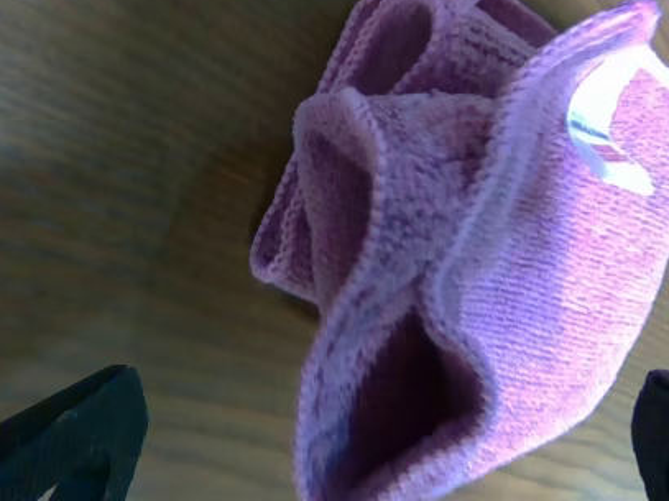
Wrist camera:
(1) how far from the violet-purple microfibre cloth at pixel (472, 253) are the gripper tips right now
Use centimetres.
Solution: roughly 3.2 cm
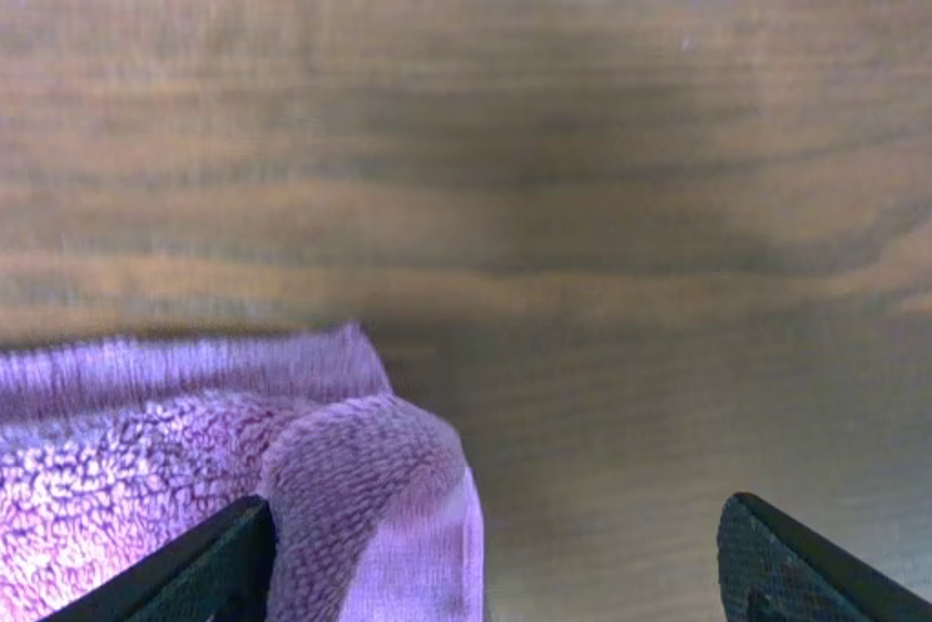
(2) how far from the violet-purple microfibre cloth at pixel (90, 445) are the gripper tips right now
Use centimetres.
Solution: roughly 10.2 cm
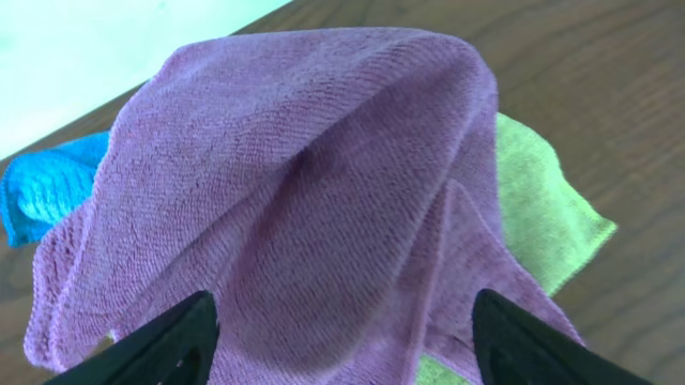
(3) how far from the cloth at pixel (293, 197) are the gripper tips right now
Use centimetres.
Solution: roughly 4.8 cm
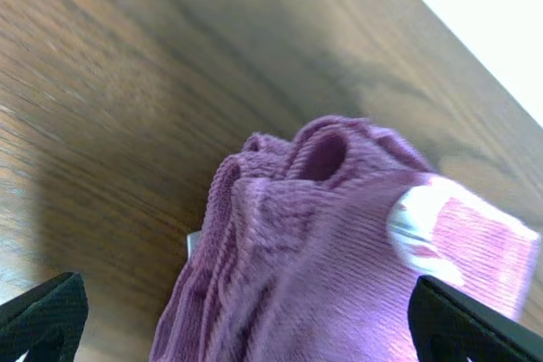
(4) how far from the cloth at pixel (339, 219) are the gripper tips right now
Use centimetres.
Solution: roughly 4.4 cm
